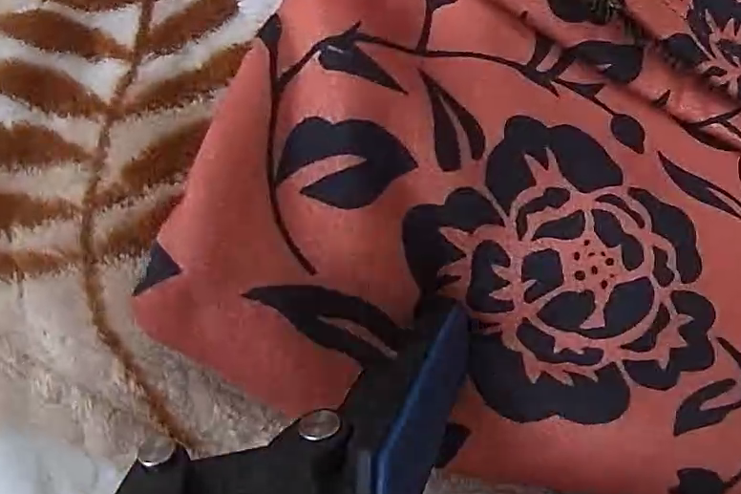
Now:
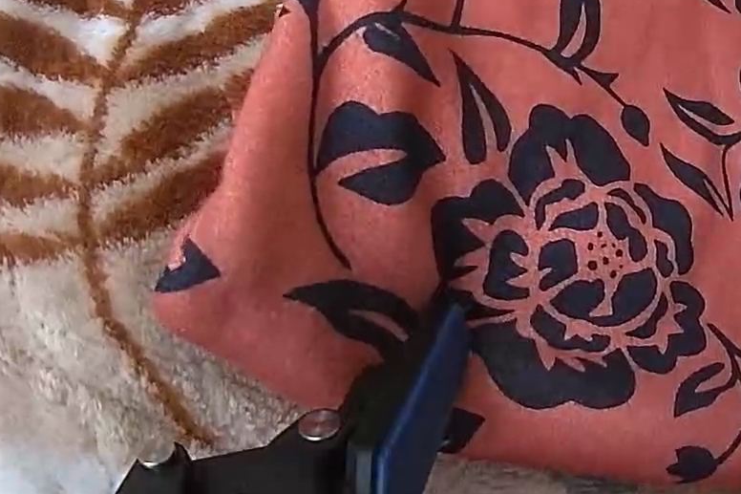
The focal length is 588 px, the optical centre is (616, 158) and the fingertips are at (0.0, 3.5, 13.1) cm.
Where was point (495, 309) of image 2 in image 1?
[480, 320]
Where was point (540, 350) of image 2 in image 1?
[527, 363]
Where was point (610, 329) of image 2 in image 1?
[603, 341]
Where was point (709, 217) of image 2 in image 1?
[720, 223]
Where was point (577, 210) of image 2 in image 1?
[562, 219]
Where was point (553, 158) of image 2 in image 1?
[533, 166]
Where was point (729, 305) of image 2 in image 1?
out of view
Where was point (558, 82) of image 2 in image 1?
[535, 95]
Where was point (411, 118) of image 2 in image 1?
[372, 126]
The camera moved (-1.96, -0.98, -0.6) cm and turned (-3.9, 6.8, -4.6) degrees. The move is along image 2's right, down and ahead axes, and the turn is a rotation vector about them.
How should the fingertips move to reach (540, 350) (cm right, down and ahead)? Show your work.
Same point in image 1: (527, 363)
Lens distortion: small
Without the rotation = (527, 363) rotated by (3.9, -6.8, 4.6) degrees = (442, 313)
Disparity in x = 442 - 540 = -98 px
Pixels from centre = 442 - 616 = -174 px
Depth = (focal length * move right - pixels from centre * move ahead) / disparity = (588 * (-1.96) - (-174) * (-0.6)) / (-98) = (-1152.48 - 104.4) / (-98) = -1256.88 / (-98) = 12.8 cm
Right of the camera ≈ -1.7 cm
Down from the camera ≈ 4.4 cm
Offset = (right, down, depth) - fingertips = (-1.7, 4.4, 12.8) - (0.0, 3.5, 13.1) = (-1.7, 0.9, -0.3) cm
Between the fingers? yes
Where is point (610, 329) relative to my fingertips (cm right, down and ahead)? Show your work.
Same point in image 1: (603, 341)
Lens distortion: small
Without the rotation = (603, 341) rotated by (3.9, -6.8, 4.6) degrees = (521, 295)
Disparity in x = 521 - 610 = -89 px
Pixels from centre = 521 - 616 = -95 px
Depth = (focal length * move right - pixels from centre * move ahead) / disparity = (588 * (-1.96) - (-95) * (-0.6)) / (-89) = (-1152.48 - 57) / (-89) = -1209.48 / (-89) = 13.6 cm
Right of the camera = (x - centre x) * depth / focal length = (610 - 616) * 13.6 / 588 = -0.1 cm
Down from the camera = (y - centre y) * depth / focal length = (329 - 158) * 13.6 / 588 = 4.0 cm
Offset = (right, down, depth) - fingertips = (-0.1, 4.0, 13.6) - (0.0, 3.5, 13.1) = (-0.1, 0.5, 0.5) cm
Between the fingers? yes
